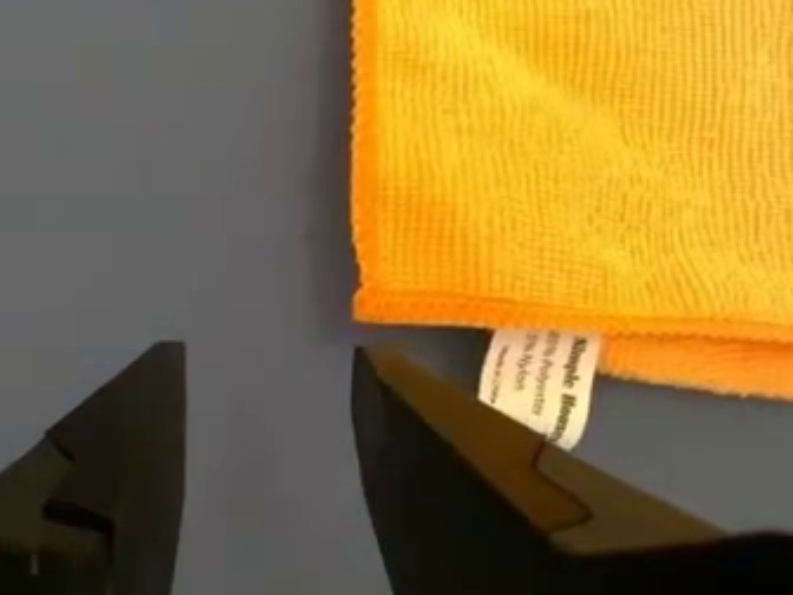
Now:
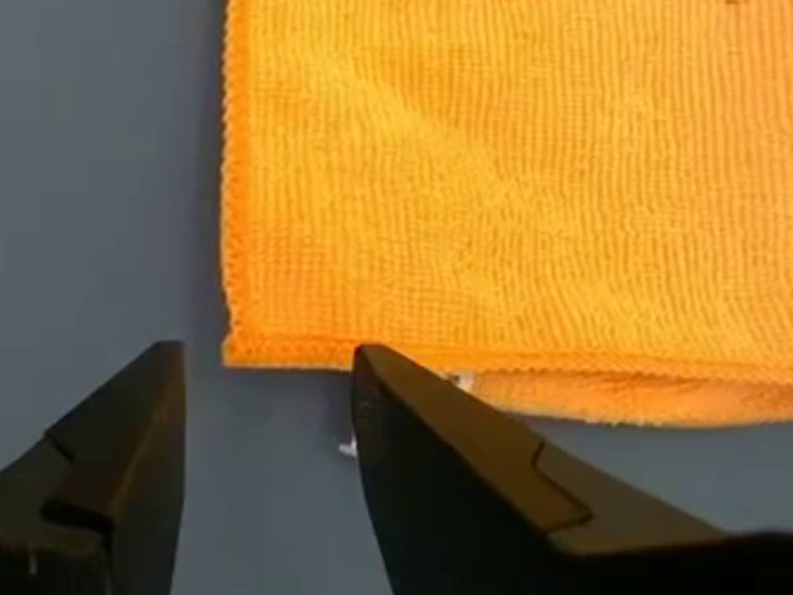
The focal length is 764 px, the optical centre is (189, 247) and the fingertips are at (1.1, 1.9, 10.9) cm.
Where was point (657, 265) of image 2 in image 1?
[790, 236]
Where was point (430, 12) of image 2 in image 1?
out of view
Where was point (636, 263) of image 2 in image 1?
[768, 233]
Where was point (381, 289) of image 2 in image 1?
[512, 248]
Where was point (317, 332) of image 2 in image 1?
[447, 288]
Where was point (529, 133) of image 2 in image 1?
[657, 100]
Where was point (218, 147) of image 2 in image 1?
[345, 108]
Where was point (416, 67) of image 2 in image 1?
[542, 33]
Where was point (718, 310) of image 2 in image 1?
out of view
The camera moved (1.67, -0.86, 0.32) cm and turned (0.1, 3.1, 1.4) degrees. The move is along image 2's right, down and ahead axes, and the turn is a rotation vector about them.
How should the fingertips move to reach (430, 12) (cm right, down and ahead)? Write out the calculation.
In image 1: out of view, so can't triangulate
Estimated depth ≈ 16.2 cm
Right of the camera = (x − centre x) × depth ÷ focal length = (430 − 189) × 16.2 ÷ 764 = 5.1 cm
Down from the camera = (y − centre y) × depth ÷ focal length = (12 − 247) × 16.2 ÷ 764 = -5.0 cm
From the fingertips = (right, down, depth) − fingertips = (5.1, -5.0, 16.2) − (1.1, 1.9, 10.9) = (4.0, -6.9, 5.3) cm
Is that point where the fingertips would close? no
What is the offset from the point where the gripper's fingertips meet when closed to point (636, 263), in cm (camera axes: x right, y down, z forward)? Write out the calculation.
In image 1: (768, 233)
Lens distortion: small
Corrected for the turn = (768, 233) rotated by (-0.1, -3.1, -1.4) degrees = (705, 222)
Parallax in x = 705 − 636 = 69 px
Pixels from centre = 705 − 189 = 516 px
Depth = (focal length × move right − pixels from centre × move ahead) ÷ parallax = (764 × 1.67 − 516 × 0.32) ÷ 69 = (1275.88 − 165.12) ÷ 69 = 1110.76 ÷ 69 = 16.1 cm
Right of the camera = (x − centre x) × depth ÷ focal length = (636 − 189) × 16.1 ÷ 764 = 9.4 cm
Down from the camera = (y − centre y) × depth ÷ focal length = (263 − 247) × 16.1 ÷ 764 = 0.3 cm
From the fingertips = (right, down, depth) − fingertips = (9.4, 0.3, 16.1) − (1.1, 1.9, 10.9) = (8.3, -1.6, 5.2) cm
Is that point where the fingertips would close? no
